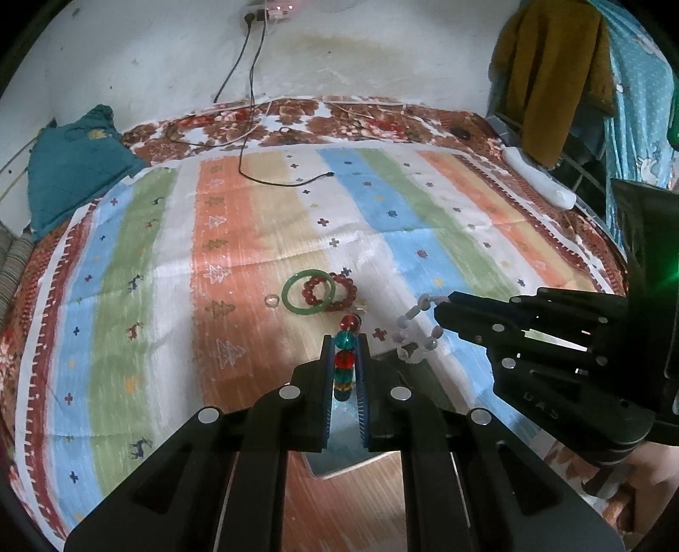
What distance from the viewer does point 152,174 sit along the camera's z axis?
49.6cm

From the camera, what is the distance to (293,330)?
31.3 centimetres

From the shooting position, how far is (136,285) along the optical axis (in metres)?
0.30

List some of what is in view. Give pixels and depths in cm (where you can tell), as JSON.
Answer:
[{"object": "pale pink bead bracelet", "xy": [413, 331]}, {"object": "striped bedspread", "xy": [263, 237], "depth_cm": 41.0}]

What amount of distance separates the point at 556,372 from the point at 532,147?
1179mm

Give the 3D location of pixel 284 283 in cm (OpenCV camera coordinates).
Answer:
(-8.3, 0.5, 35.8)

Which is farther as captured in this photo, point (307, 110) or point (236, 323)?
point (307, 110)

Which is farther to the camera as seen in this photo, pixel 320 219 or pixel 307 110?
pixel 307 110

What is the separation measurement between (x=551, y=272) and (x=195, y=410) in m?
0.71

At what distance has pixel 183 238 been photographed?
38.0 centimetres

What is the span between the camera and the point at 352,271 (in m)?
0.39

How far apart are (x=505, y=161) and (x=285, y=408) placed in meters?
1.24

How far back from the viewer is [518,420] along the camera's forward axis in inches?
9.69

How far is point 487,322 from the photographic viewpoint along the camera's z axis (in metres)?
0.13

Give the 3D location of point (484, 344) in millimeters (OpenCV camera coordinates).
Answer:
(76, 34, 123)

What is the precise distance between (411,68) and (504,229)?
0.84 metres

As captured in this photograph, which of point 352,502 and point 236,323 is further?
point 236,323

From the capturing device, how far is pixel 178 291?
314 mm
